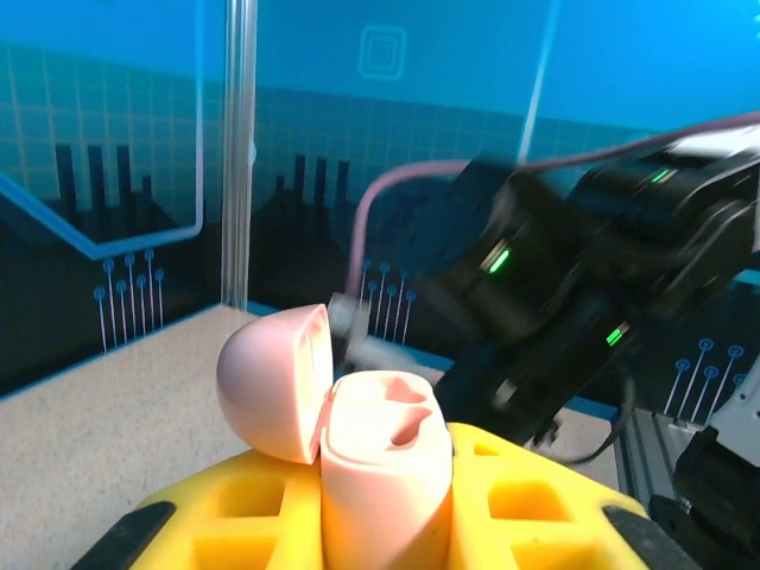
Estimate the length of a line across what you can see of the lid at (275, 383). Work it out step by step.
Real size ≈ 2.3 cm
Endpoints: (275, 314), (275, 456)
Size in the image = 456 − 314 = 142 px
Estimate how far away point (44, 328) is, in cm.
60.7
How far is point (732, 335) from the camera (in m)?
0.637
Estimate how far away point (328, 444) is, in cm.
6.8
